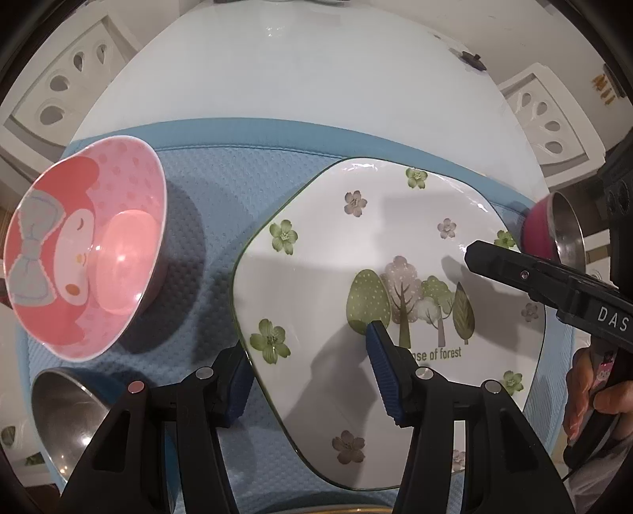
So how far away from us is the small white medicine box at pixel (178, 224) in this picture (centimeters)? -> I can't answer that: there isn't a small white medicine box in the photo.
Locate the white square plate and estimate the distance from the camera (centimeters). -> (356, 257), 13 centimeters
Find the blue mat. Give the pixel, then the depth in centimeters. -> (237, 178), 16 centimeters
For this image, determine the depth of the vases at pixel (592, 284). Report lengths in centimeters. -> I can't tell, because I don't see any vases.
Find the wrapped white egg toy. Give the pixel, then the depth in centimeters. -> This photo doesn't show any wrapped white egg toy.
How far off is the spot at pixel (472, 347) from the spot at pixel (373, 60) (centimeters)? -> 33 centimeters
depth of the round white table at pixel (297, 71)
Report lengths in centimeters. -> 21 centimeters
